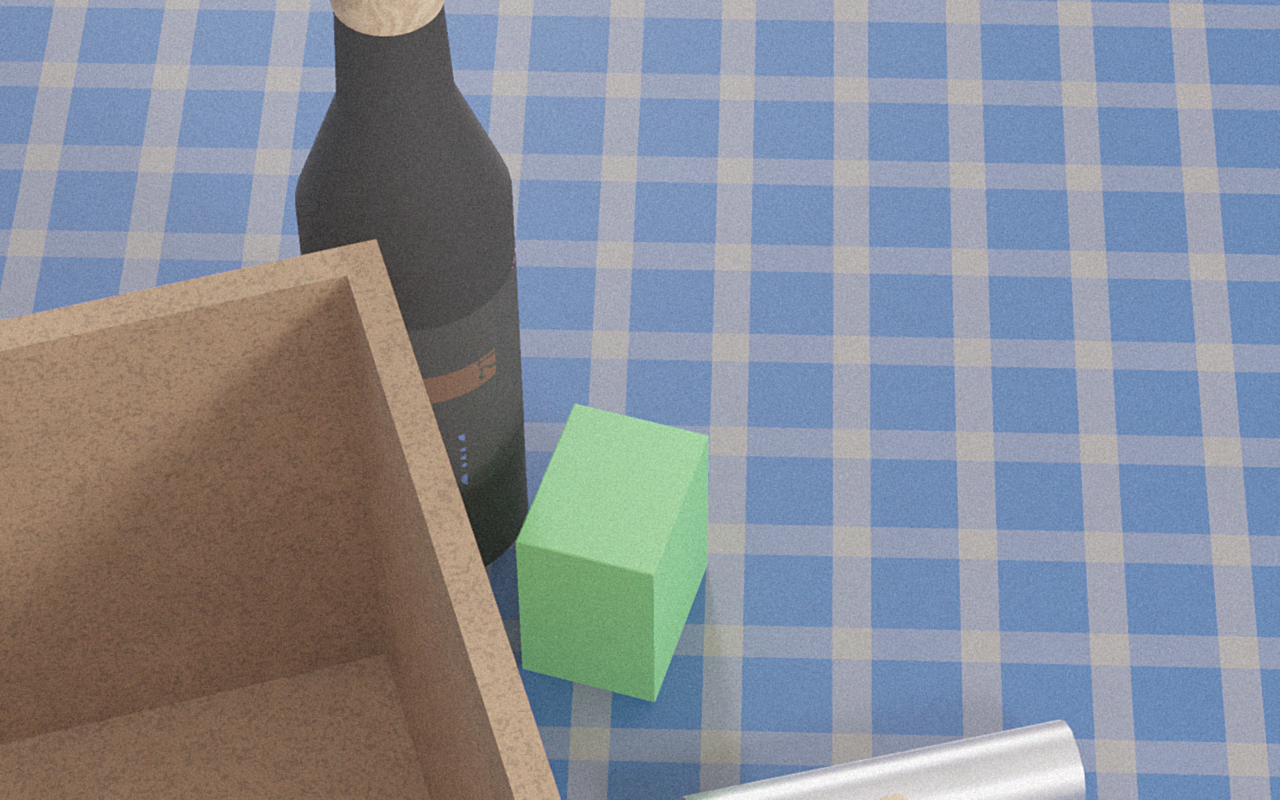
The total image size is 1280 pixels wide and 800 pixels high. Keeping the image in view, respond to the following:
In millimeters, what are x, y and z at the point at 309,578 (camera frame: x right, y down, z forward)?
(-94, 51, 1077)

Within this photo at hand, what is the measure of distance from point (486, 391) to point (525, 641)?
0.252 ft

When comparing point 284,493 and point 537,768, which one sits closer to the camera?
point 537,768

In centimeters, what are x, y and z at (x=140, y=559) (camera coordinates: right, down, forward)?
(-13.8, 4.4, 104.9)

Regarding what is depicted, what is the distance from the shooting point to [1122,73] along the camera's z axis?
4.158 feet

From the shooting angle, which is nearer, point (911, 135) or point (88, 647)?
point (88, 647)

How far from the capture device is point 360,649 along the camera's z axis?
1109mm

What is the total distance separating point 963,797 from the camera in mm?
1057

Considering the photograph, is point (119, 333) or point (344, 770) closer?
point (119, 333)

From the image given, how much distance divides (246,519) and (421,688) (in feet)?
0.23

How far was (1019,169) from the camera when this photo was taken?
1240 millimetres

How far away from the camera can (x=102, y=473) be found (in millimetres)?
1017

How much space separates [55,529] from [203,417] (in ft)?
0.18

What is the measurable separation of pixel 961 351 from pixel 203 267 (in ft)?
0.80

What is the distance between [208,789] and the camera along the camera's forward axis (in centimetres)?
108.4

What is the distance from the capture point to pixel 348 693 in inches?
43.52

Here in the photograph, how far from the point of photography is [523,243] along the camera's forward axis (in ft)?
4.00
